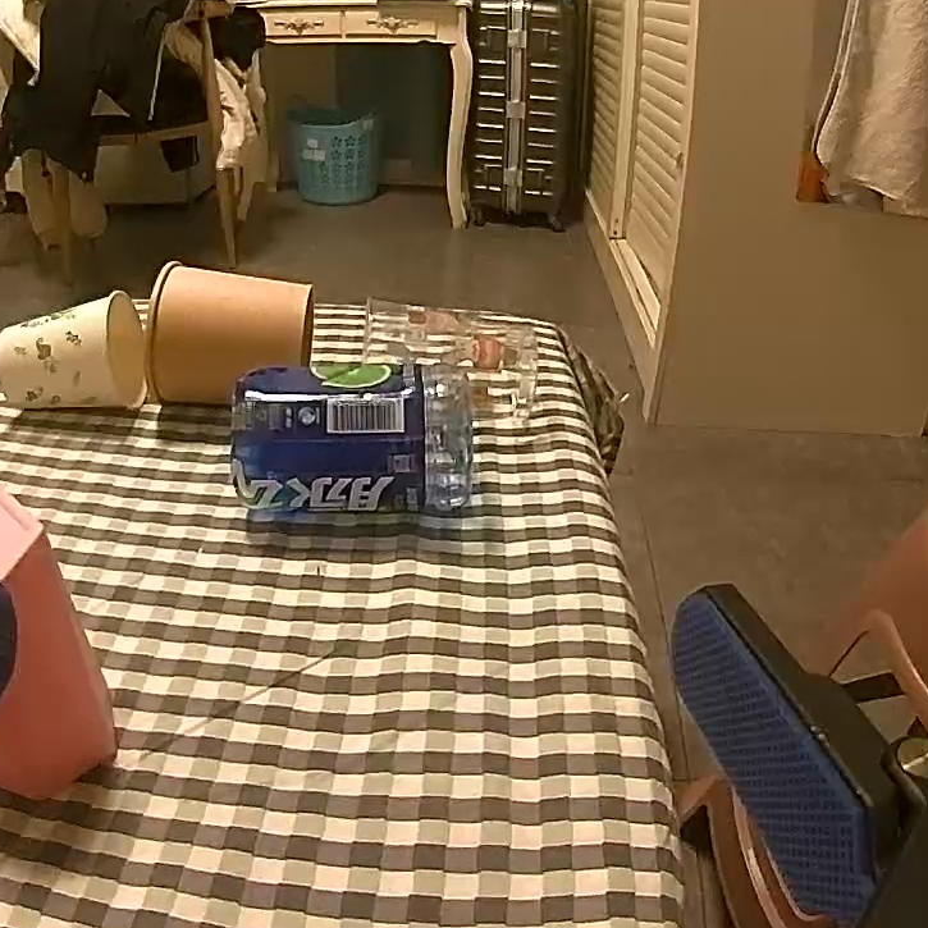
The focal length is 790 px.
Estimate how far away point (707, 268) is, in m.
1.233
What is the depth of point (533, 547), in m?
0.356
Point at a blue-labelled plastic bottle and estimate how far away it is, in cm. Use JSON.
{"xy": [356, 444], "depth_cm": 35.4}
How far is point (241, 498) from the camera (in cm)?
36.8
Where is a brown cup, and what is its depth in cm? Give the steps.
Location: (228, 336)
Edges: (147, 331), (309, 351)
Size in pixels = sqrt((309 - 147)**2 + (351 - 331)**2) = 163 px
Actual size ~ 9.2 cm
Depth = focal length * actual size / size in pixels = 790 * 9.2 / 163 = 44.6 cm
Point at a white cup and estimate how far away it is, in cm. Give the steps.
Location: (68, 351)
Edges: (69, 307), (71, 408)
Size in pixels = sqrt((71 - 69)**2 + (408 - 307)**2) = 101 px
Actual size ~ 6.1 cm
Depth = focal length * actual size / size in pixels = 790 * 6.1 / 101 = 47.7 cm
